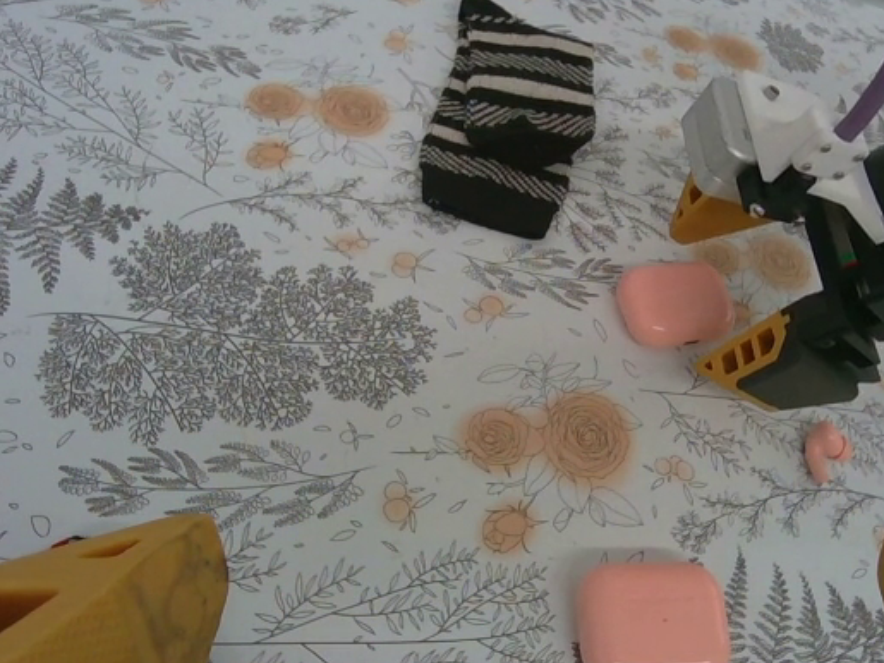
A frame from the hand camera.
Input: Give the straight-line distance between the case located at (672, 303) and the tool tip.
Output: The straight-line distance between the gripper tips and the case located at (672, 303) is 25.5 centimeters.
Input: Along the gripper's axis, how far is the sock located at (512, 110) ahead of the jaws?
Output: Along the tool axis, the sock located at (512, 110) sits beyond the tool tip by 33.7 centimeters.
Input: how far is the sock located at (512, 110) off the gripper centerline, left or right?
Output: With respect to the gripper tips, the lateral displacement of the sock located at (512, 110) is 2.1 centimeters to the left.
